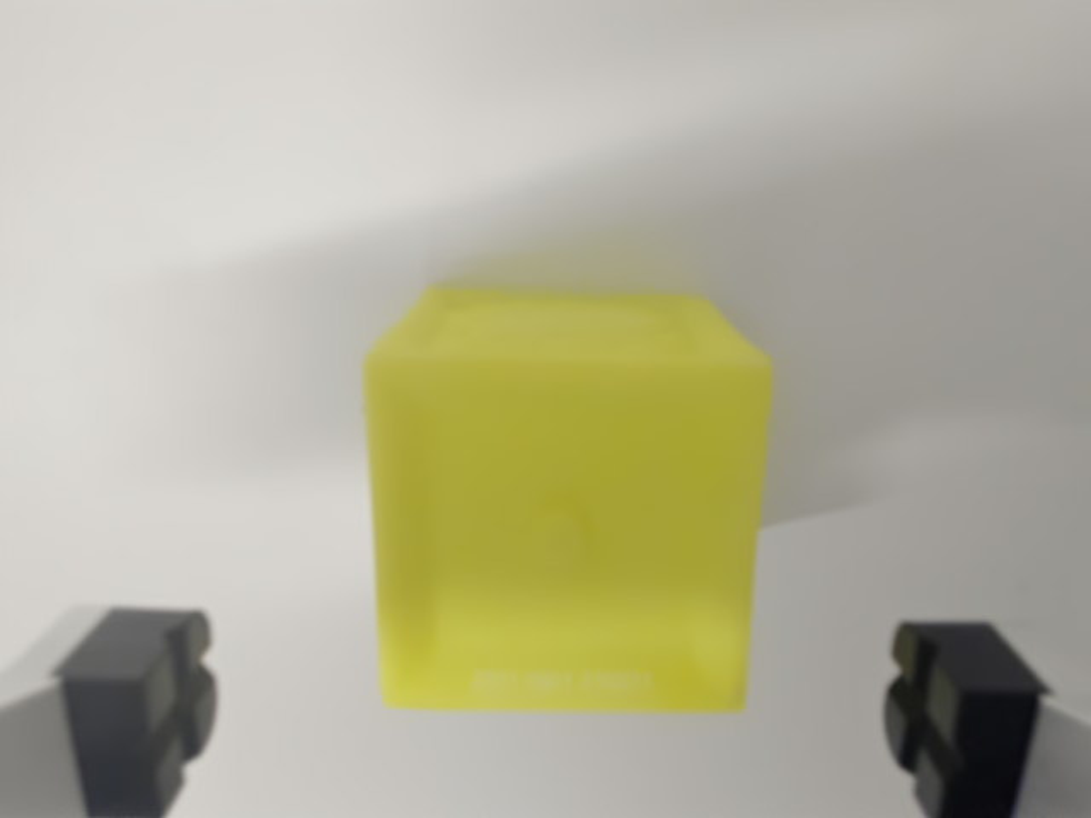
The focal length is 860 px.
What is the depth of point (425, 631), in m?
0.13
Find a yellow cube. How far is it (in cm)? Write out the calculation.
Position in the image: (566, 443)
Opposite edges: (373, 497), (758, 504)
Apparent size = √((758 − 373)² + (504 − 497)²) = 385 px
True size ≈ 5.4 cm
Depth = focal length × true size / apparent size = 860 × 5.4 / 385 = 12.1 cm
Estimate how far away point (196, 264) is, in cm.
16.2
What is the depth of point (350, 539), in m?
0.18
